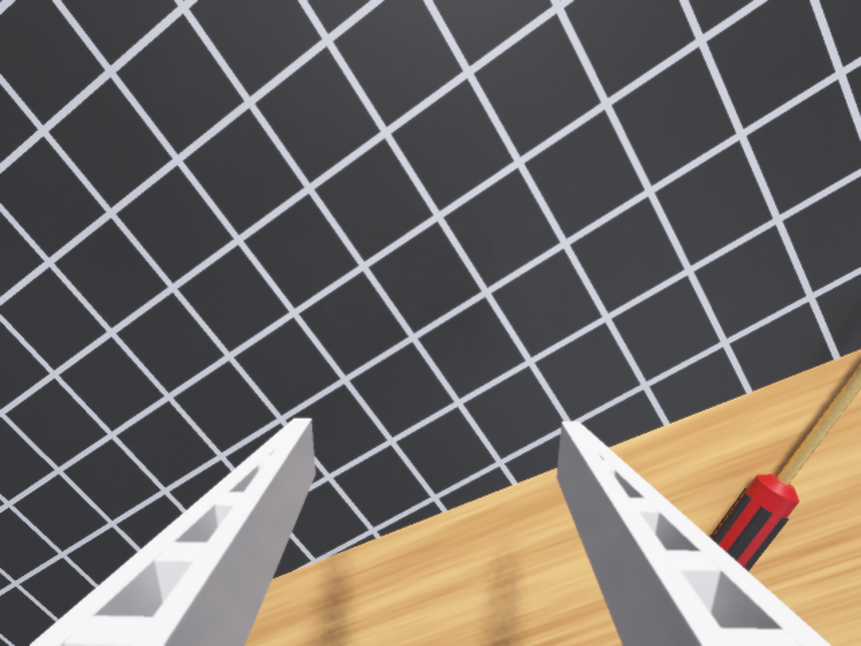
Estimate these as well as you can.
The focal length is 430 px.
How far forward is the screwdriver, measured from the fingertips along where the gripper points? 3.5 centimeters
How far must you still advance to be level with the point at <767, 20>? 4.6 centimeters
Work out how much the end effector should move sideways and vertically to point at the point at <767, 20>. Right: 9.3 centimeters, up: 10.9 centimeters
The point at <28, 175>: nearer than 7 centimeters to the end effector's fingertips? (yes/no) No
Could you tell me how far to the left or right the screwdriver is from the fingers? Right: 11.8 centimeters
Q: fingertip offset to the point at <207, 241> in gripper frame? Left: 7.6 centimeters, up: 4.7 centimeters, forward: 4.8 centimeters
